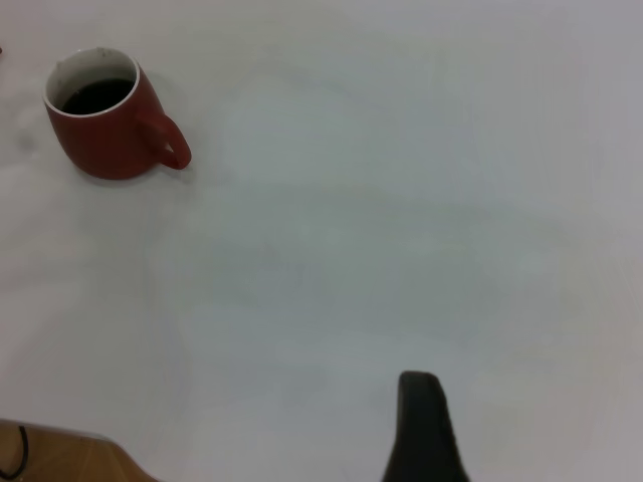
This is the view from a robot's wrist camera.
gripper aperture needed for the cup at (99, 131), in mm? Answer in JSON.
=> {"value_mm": 97}
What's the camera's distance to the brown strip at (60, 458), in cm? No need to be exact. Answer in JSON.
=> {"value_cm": 46}
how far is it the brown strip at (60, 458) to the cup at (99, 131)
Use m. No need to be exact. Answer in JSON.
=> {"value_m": 0.26}
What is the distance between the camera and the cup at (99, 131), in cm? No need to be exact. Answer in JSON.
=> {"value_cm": 52}
